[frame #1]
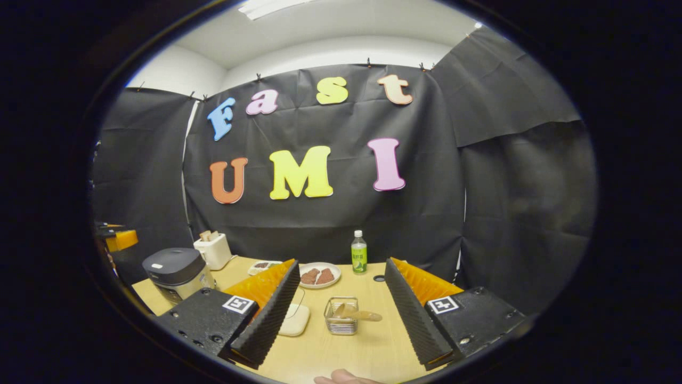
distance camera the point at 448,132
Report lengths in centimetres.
78.1 centimetres.
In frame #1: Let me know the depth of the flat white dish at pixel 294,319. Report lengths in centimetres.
31.0 centimetres.
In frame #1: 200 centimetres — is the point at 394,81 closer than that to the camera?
Yes.
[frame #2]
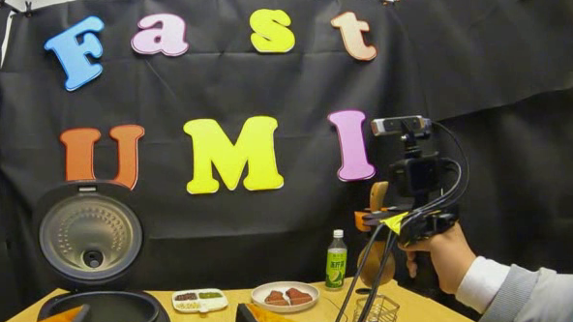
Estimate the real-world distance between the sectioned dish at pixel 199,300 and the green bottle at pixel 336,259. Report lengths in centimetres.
41.7 centimetres.
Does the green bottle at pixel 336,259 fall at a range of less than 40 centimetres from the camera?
No.
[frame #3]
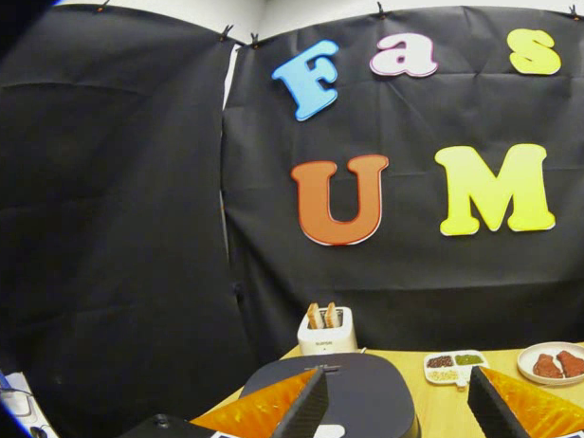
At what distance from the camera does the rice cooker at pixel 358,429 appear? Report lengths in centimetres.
20.9 centimetres.
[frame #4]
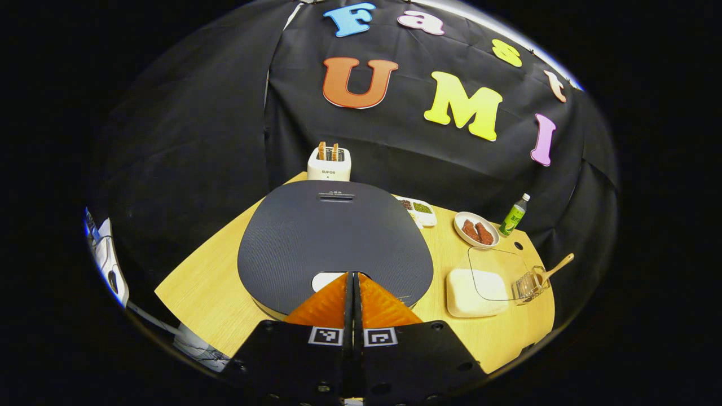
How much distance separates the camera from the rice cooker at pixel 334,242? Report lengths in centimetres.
16.1 centimetres.
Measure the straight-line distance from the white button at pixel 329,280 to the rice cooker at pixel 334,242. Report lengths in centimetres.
4.4 centimetres.
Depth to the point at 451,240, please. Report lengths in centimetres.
49.5 centimetres.
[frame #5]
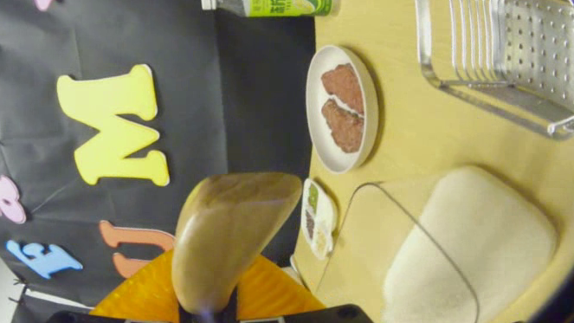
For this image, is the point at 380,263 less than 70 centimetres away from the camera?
Yes.
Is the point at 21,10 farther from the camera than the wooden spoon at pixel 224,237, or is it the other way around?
The point at 21,10.
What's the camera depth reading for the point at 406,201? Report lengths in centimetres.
32.9 centimetres.
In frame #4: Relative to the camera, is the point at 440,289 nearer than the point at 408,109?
Yes.
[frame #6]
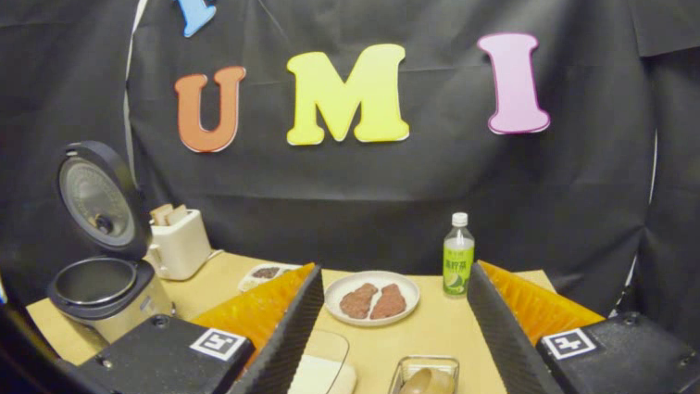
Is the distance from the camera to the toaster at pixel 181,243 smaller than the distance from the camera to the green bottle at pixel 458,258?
No.
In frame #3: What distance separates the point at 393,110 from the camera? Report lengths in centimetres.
85.6 centimetres.
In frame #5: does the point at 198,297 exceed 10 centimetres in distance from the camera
No.
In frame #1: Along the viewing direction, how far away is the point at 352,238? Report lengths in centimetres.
86.6 centimetres.
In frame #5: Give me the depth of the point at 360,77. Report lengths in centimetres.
34.7 centimetres.
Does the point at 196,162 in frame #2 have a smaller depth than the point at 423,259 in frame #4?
No.
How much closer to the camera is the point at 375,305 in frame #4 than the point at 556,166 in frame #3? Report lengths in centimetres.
50.9 centimetres.
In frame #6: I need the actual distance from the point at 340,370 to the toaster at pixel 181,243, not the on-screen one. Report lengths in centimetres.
53.1 centimetres.
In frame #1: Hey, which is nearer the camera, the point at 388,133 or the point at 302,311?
The point at 302,311.
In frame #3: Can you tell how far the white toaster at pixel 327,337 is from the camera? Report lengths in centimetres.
56.7 centimetres.
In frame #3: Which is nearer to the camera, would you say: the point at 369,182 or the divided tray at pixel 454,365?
The divided tray at pixel 454,365.
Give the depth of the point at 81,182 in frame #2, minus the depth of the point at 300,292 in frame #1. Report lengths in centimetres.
-7.7 centimetres.
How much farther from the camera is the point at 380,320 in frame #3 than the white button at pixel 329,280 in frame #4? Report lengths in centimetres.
70.6 centimetres.
